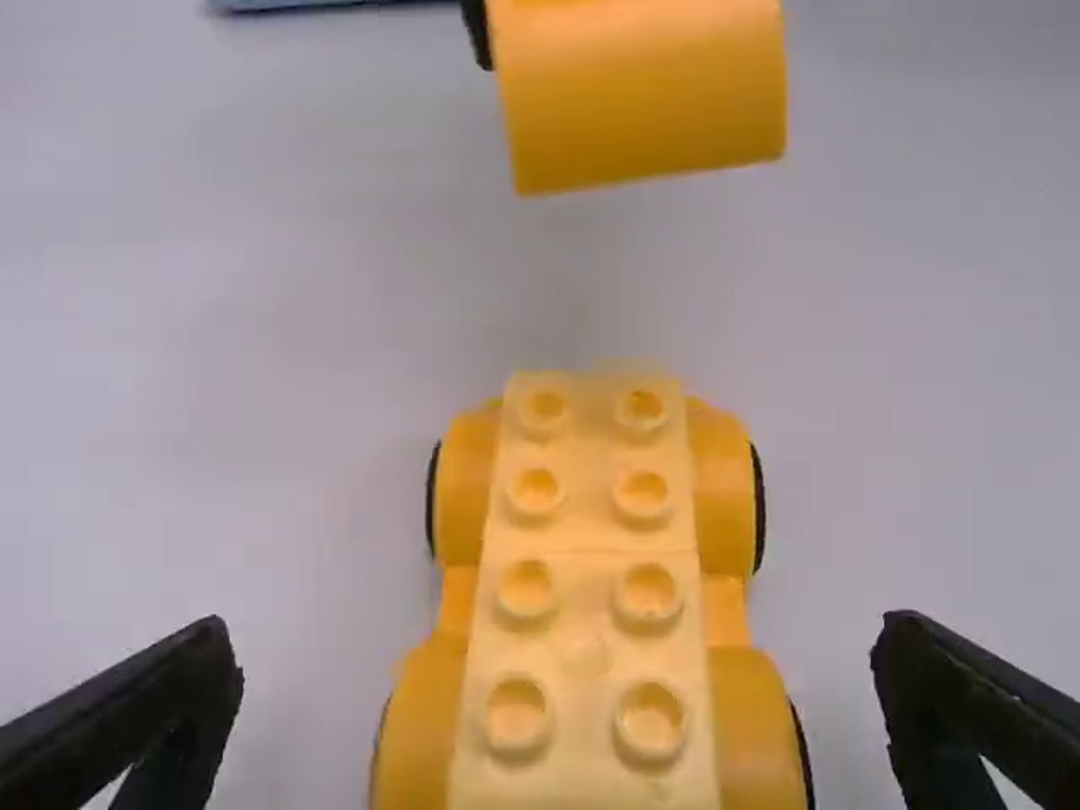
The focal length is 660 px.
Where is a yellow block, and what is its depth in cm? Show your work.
Location: (620, 88)
Opposite edges: (502, 96), (785, 96)
Span in pixels = 785 - 502 = 283 px
True span ≈ 3.4 cm
Distance = focal length * true span / span in pixels = 660 * 3.4 / 283 = 7.9 cm
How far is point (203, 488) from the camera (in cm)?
16.0
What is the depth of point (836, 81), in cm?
28.3
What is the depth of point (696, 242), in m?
0.21
